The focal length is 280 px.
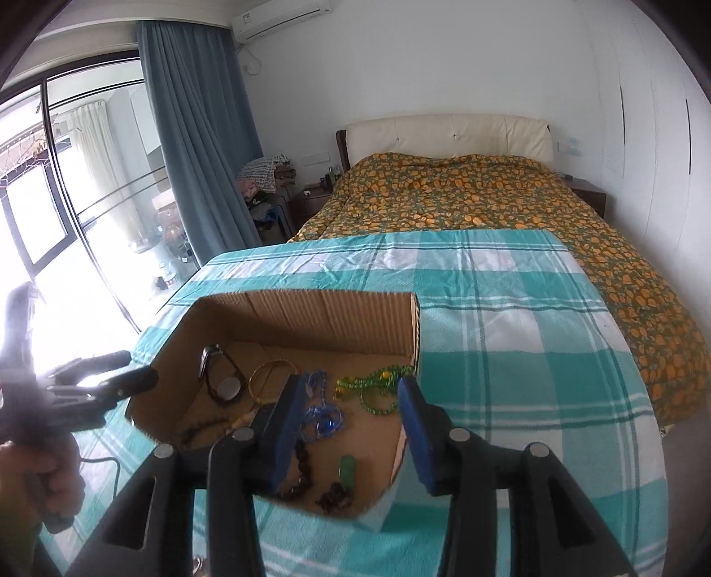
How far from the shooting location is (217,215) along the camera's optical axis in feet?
5.315

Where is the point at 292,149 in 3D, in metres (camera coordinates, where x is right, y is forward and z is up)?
(-0.571, 2.263, 1.293)

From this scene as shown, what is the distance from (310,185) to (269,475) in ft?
8.475

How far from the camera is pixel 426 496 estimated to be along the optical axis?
0.174m

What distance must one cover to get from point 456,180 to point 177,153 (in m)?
1.808

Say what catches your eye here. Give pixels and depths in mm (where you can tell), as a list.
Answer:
- bed (481, 200): 1418 mm
- green bead necklace (376, 386)

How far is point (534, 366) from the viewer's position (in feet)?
0.816

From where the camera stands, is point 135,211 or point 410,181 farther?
point 135,211

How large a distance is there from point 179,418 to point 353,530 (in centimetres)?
25.4

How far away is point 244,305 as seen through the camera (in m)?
0.320

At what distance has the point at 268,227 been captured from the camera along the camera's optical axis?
2.148 metres

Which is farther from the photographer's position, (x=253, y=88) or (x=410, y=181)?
(x=253, y=88)

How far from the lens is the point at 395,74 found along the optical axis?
1674 mm

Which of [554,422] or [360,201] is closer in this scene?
[554,422]

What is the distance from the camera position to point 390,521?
0.528ft

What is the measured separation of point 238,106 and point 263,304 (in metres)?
2.543

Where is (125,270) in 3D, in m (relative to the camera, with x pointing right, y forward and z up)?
(-2.429, 2.166, 0.245)

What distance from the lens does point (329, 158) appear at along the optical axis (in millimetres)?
2243
